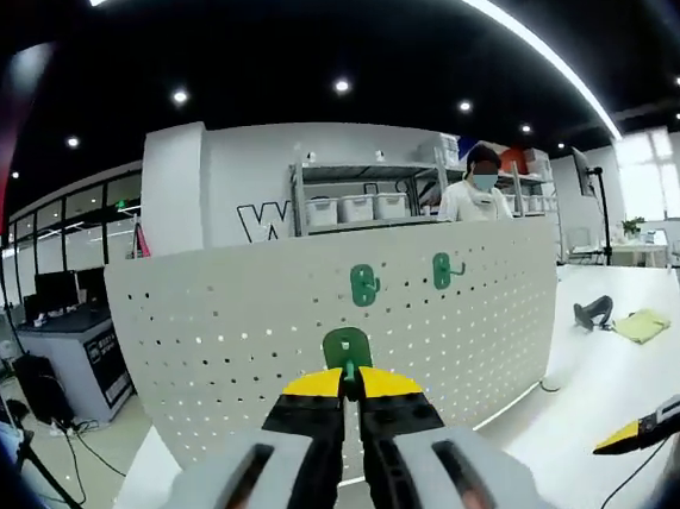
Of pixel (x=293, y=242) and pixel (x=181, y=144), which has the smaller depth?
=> pixel (x=293, y=242)
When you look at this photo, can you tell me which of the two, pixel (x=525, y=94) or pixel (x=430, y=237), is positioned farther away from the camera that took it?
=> pixel (x=525, y=94)
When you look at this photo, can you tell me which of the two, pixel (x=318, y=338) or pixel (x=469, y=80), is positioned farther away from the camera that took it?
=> pixel (x=469, y=80)
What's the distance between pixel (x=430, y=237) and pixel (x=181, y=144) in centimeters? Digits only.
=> 273.8
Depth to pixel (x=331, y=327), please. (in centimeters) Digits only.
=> 25.5
